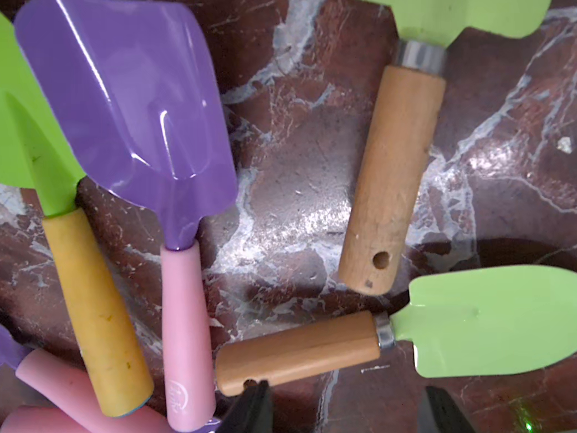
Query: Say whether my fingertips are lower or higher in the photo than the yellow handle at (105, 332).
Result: lower
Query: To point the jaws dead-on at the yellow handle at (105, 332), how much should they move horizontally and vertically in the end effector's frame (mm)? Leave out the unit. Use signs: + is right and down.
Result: (-118, 54)
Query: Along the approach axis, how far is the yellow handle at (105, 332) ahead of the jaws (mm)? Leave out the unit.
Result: 72
